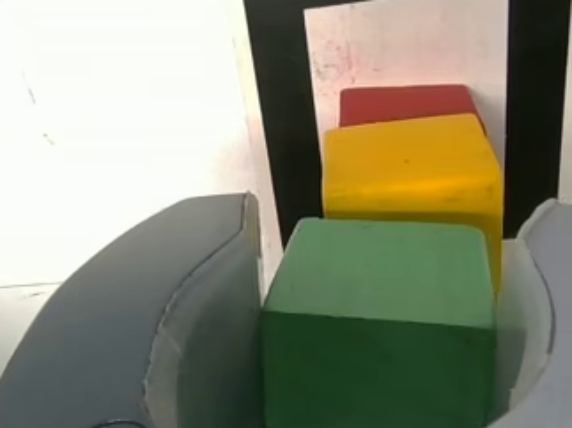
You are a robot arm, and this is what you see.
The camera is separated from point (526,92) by 8.9 inches.
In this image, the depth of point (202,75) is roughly 9.1 inches.
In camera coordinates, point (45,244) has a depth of 10.4 inches.
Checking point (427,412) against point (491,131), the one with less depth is point (427,412).
